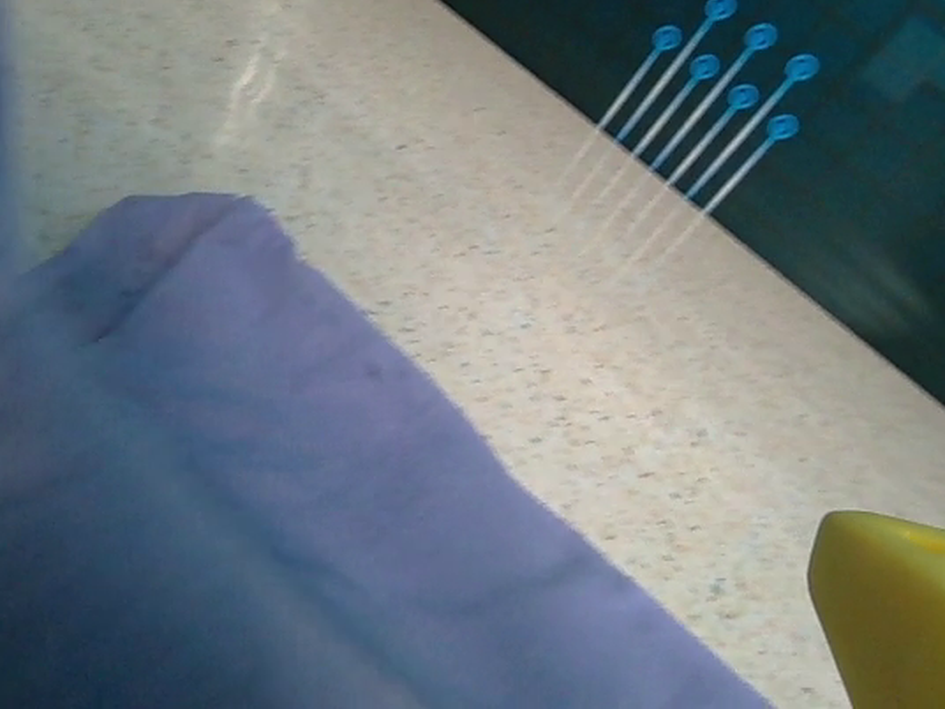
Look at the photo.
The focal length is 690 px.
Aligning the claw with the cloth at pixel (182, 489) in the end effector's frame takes 7 cm left and 5 cm down.
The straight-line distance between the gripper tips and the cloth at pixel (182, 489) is 11 cm.
